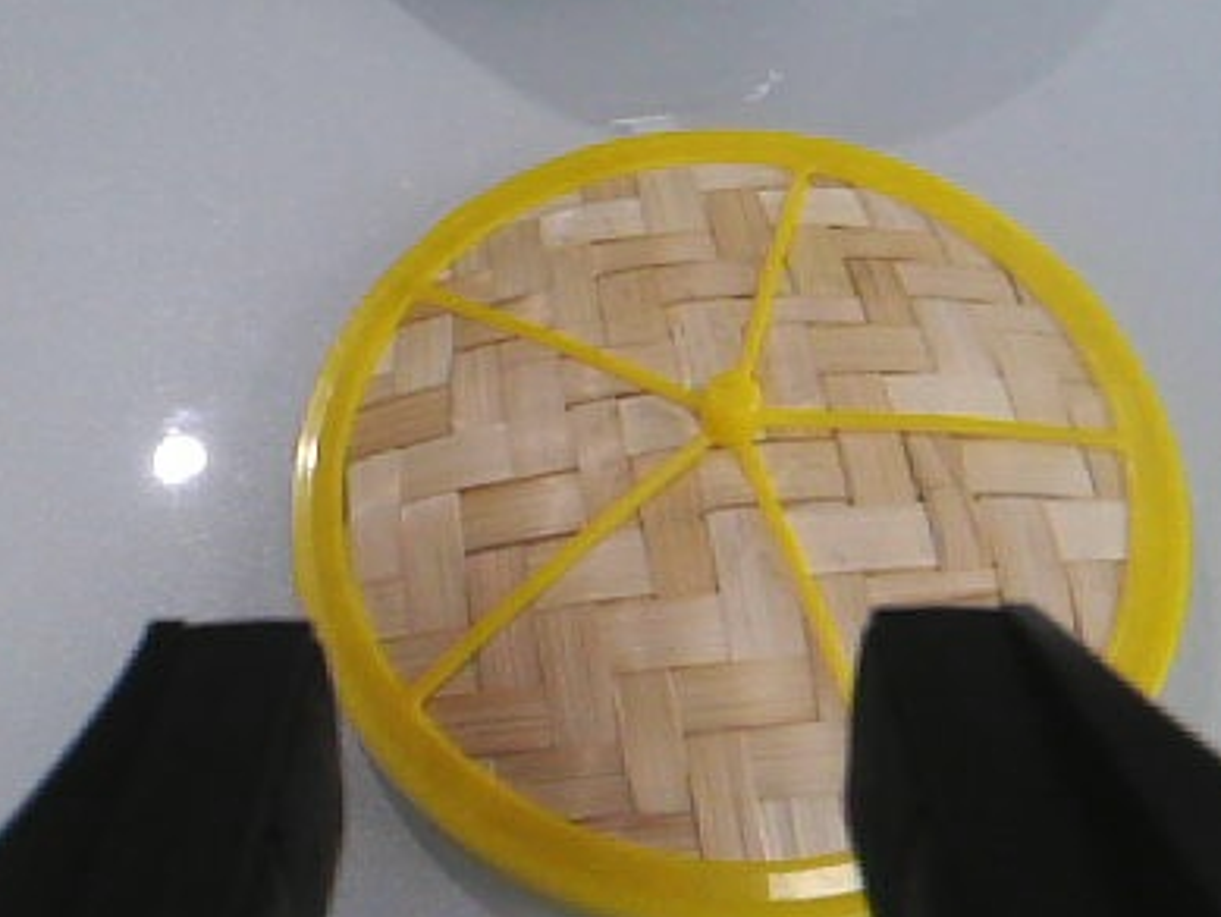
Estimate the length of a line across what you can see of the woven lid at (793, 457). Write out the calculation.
True span ≈ 22.0 cm
Endpoints: (399, 780), (1046, 251)
Span in pixels = √((1046 − 399)² + (780 − 251)²) = 836 px
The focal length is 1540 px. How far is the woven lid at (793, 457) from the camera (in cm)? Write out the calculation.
Depth = focal length × true span / span in pixels = 1540 × 22.0 / 836 = 40.5 cm
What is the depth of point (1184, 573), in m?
0.37
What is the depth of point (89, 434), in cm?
42.7
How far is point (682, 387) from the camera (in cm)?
38.1
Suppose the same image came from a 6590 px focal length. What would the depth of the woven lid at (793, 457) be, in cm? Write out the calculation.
Depth = focal length × true span / span in pixels = 6590 × 22.0 / 836 = 173.4 cm
